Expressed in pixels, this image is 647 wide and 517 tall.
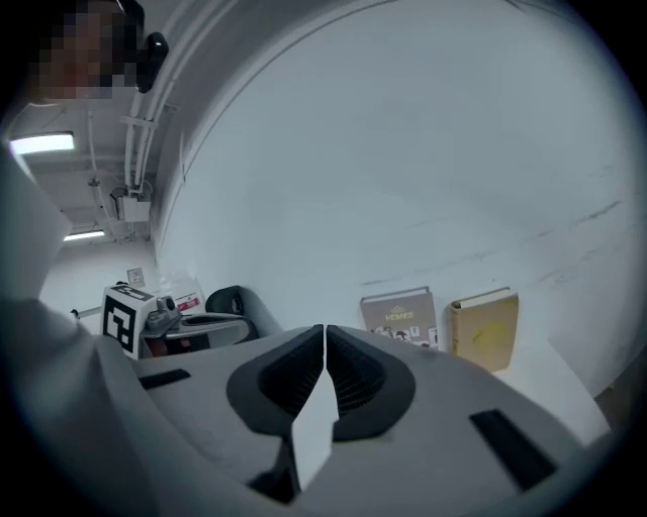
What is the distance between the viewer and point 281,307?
1.871 ft

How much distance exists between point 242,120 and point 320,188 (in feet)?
2.02

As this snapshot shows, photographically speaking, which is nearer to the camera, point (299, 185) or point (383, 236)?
point (383, 236)

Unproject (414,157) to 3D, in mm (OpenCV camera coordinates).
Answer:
(209, -225, 290)

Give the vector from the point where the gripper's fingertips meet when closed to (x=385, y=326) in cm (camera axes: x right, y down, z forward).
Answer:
(15.7, 12.8, 23.7)

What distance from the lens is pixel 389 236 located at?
13.78 inches

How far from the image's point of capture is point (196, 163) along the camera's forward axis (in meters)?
0.83

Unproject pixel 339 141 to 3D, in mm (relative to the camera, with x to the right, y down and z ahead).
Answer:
(39, -311, 368)

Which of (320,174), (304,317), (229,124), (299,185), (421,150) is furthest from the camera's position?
(229,124)

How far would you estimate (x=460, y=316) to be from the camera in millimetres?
253

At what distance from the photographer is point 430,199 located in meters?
0.29

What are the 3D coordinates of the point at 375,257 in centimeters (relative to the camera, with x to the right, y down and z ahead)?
(12.7, 1.1, 37.4)

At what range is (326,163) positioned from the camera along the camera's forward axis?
15.61 inches

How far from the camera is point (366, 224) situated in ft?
1.22

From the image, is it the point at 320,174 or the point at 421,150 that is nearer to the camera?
the point at 421,150

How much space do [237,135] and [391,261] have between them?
33.92 inches

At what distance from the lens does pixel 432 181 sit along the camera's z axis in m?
0.28

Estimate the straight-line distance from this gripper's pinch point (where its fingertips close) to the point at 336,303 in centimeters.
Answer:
35.7

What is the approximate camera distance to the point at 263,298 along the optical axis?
2.035ft

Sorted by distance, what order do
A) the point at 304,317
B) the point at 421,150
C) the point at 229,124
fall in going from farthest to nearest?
the point at 229,124 > the point at 304,317 > the point at 421,150

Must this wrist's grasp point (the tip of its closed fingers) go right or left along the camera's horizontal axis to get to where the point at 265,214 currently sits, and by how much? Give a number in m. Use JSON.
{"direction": "left", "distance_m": 0.215}

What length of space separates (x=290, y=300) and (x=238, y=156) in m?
0.68

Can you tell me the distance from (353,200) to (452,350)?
470 mm

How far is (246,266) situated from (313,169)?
50.1cm

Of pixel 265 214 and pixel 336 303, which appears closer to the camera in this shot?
pixel 336 303

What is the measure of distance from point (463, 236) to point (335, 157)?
1.239 feet

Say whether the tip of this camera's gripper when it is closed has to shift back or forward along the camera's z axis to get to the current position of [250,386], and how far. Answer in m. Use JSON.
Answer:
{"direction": "back", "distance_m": 0.062}
